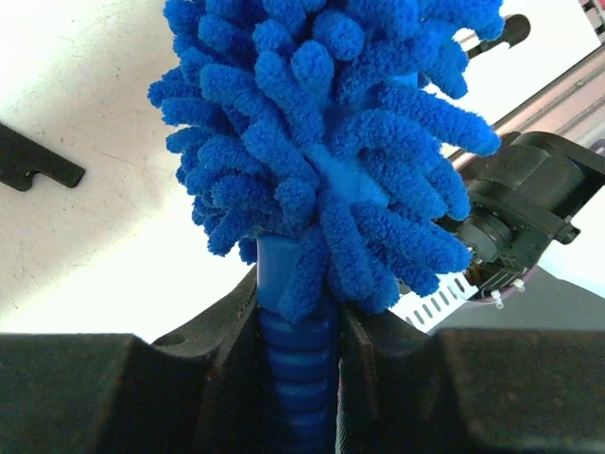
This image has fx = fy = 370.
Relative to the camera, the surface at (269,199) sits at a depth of 9.1 cm.
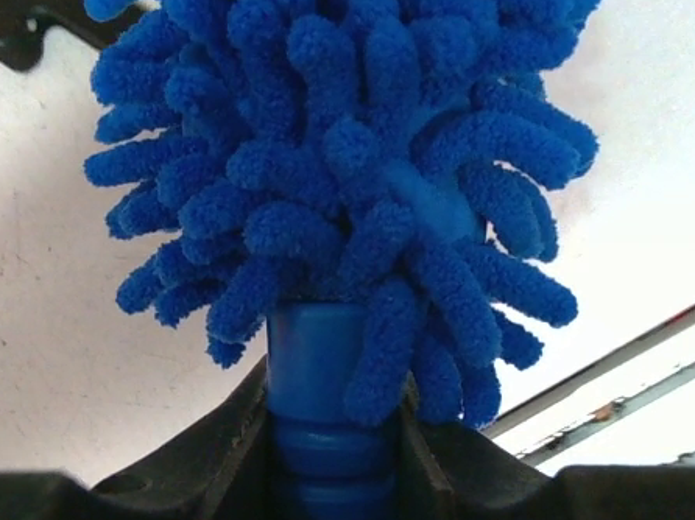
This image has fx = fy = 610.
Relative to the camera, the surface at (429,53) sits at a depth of 9.6 cm.
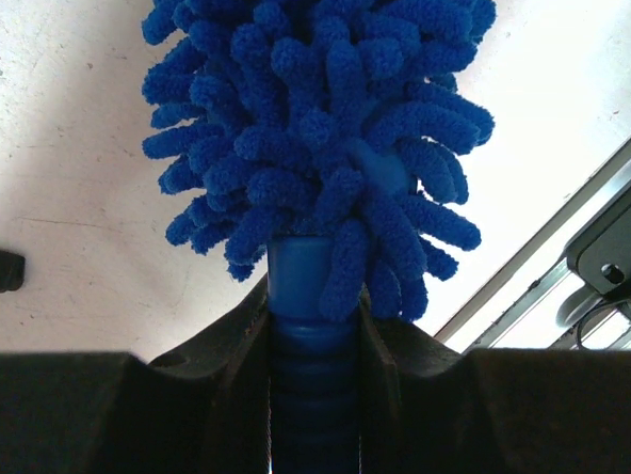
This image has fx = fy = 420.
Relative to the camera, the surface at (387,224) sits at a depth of 9.9 cm.
